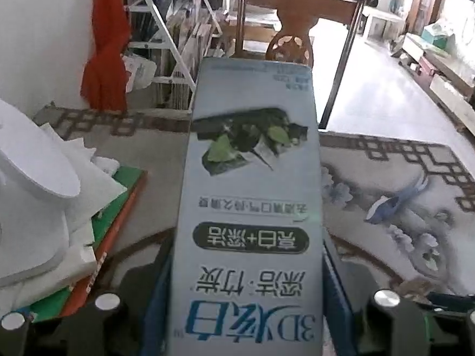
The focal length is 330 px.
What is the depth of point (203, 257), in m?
0.102
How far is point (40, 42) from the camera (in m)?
0.573
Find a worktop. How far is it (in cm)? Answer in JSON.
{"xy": [414, 182], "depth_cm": 54.3}
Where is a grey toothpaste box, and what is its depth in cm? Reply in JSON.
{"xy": [251, 246], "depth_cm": 10.6}
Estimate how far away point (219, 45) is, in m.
1.615
